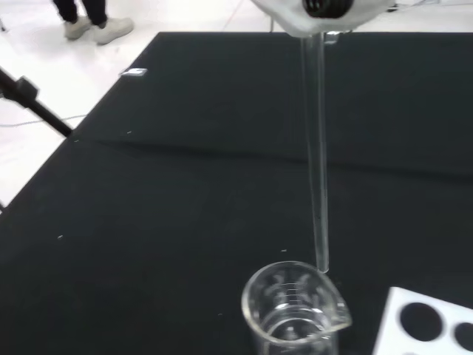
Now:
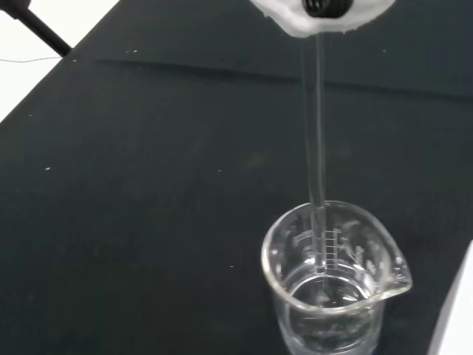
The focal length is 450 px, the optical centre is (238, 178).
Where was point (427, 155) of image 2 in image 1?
[370, 217]
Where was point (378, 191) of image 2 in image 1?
[333, 248]
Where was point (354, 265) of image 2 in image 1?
[313, 309]
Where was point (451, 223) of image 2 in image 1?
[389, 272]
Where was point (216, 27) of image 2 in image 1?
[197, 110]
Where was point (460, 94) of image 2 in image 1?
[394, 165]
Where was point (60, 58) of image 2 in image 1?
[63, 138]
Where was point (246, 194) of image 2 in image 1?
[228, 253]
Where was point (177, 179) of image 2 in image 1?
[171, 243]
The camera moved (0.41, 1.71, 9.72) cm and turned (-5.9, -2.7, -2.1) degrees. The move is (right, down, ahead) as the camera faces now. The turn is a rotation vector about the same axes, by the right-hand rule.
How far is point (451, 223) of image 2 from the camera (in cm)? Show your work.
Match in image 1: (389, 272)
Lens distortion: small
Without the rotation = (389, 272) rotated by (5.9, 2.7, 2.1) degrees = (408, 231)
Disparity in x = 408 - 451 = -43 px
Pixels from centre = 408 - 238 = 170 px
Depth = (focal length * move right - pixels from centre * move ahead) / disparity = (450 * 0.41 - 170 * 9.72) / (-43) = (184.5 - 1652.4) / (-43) = -1467.9 / (-43) = 34.1 cm
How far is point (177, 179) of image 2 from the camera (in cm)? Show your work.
Match in image 1: (171, 243)
Lens distortion: small
Without the rotation = (171, 243) rotated by (5.9, 2.7, 2.1) degrees = (192, 194)
Disparity in x = 192 - 177 = 15 px
Pixels from centre = 192 - 238 = -46 px
Depth = (focal length * move right - pixels from centre * move ahead) / disparity = (450 * 0.41 - (-46) * 9.72) / 15 = (184.5 - (-447.12)) / 15 = 631.62 / 15 = 42.1 cm
